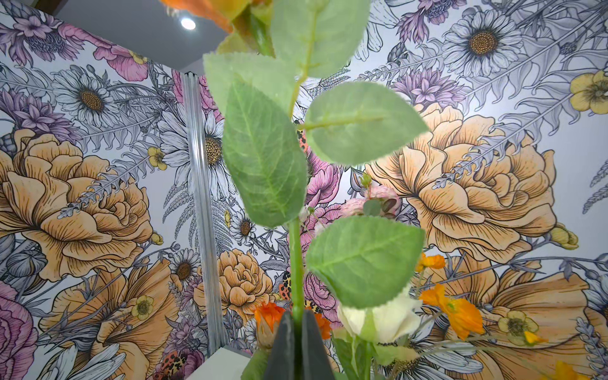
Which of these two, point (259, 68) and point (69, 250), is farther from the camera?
point (69, 250)

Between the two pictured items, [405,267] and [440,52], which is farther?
[440,52]

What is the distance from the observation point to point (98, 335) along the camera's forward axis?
0.515 meters

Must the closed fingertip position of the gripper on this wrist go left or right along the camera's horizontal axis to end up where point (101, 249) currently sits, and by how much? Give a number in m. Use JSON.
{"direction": "left", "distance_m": 0.488}

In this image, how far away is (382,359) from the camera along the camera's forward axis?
18.6 centimetres

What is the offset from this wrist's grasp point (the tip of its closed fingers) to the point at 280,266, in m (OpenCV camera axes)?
(-0.058, 0.150, 0.582)

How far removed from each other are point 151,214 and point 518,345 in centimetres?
93.1

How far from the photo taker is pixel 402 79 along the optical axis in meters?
0.481

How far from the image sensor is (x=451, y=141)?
45.1cm

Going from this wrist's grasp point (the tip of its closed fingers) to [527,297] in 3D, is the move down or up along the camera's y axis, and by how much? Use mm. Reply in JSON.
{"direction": "down", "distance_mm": 129}

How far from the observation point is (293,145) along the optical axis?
3.35 inches

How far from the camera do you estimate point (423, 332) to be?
0.506m

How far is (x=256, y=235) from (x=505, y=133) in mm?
658

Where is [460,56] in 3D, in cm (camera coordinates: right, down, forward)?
(33.0, -26.9, 43.1)

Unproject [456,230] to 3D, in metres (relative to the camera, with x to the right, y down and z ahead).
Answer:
(0.343, 0.065, 0.461)

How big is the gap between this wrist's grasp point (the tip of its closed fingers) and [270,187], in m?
0.057

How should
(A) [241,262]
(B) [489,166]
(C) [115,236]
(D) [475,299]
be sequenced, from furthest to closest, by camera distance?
(A) [241,262], (C) [115,236], (D) [475,299], (B) [489,166]

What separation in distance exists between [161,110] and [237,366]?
0.798 metres

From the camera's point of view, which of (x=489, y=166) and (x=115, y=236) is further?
(x=115, y=236)

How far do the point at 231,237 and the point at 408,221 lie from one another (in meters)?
0.566

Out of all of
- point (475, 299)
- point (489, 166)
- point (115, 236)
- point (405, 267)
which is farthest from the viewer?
point (115, 236)

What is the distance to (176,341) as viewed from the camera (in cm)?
68.5

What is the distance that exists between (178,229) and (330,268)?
2.434 ft

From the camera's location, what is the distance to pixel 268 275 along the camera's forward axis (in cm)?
70.2

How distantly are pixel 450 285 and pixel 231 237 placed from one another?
0.642m

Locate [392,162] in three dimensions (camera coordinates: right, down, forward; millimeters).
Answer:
(224, -79, 507)

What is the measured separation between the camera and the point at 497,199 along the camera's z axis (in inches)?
16.76
